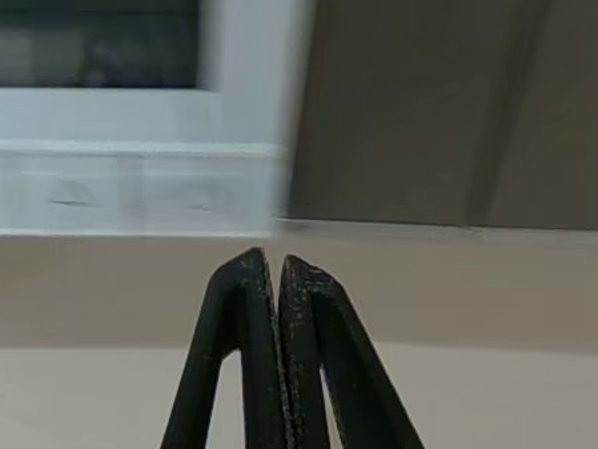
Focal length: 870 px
Operator: From this vantage point, how far off is the spot at (247, 75)?
Robot: Its depth is about 113 mm.
Operator: From this vantage point, how far off is the spot at (457, 103)?
Robot: Its depth is about 122 mm.
Operator: From this vantage point, how far off is the spot at (92, 351)?
Robot: Its depth is about 170 mm.
Operator: From this vantage point, how far off is the spot at (381, 115)?
Robot: Its depth is about 123 mm.
Operator: From this vantage point, how far off is the spot at (112, 260)?
Robot: Its depth is about 154 mm.
Operator: From this vantage point, how far off is the spot at (181, 197)?
Robot: Its depth is about 124 mm.
